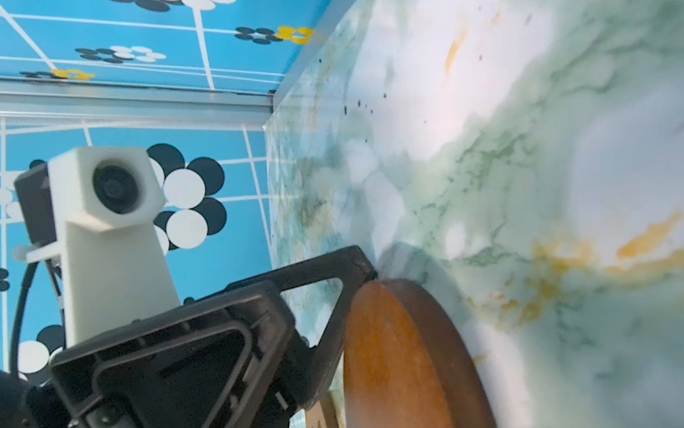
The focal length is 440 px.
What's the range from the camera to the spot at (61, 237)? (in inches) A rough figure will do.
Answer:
7 inches from the camera.
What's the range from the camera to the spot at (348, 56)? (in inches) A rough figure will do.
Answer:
8 inches from the camera.
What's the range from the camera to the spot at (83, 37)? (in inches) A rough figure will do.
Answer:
16 inches from the camera.
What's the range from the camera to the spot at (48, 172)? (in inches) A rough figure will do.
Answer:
8 inches from the camera.
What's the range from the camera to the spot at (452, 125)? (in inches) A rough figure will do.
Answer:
4 inches from the camera.
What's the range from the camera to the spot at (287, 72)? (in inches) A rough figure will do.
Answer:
19 inches from the camera.
